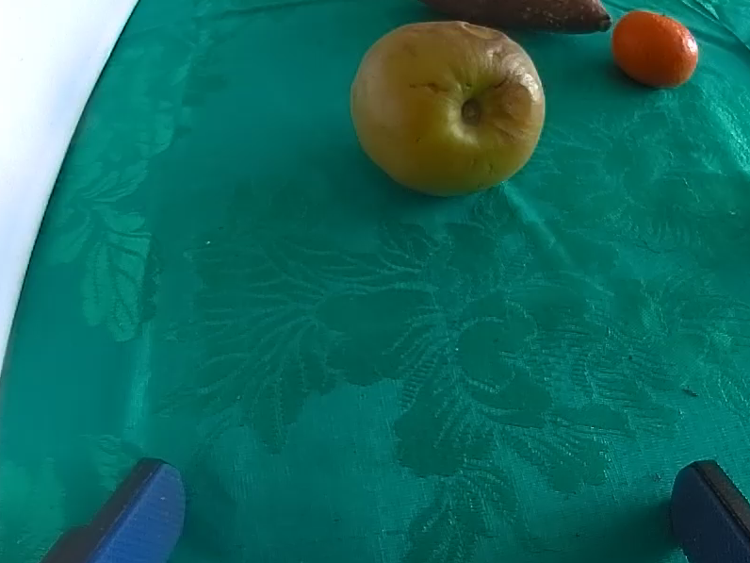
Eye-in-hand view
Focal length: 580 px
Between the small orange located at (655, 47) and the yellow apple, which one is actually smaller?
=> the small orange
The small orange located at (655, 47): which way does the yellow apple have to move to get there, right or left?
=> right
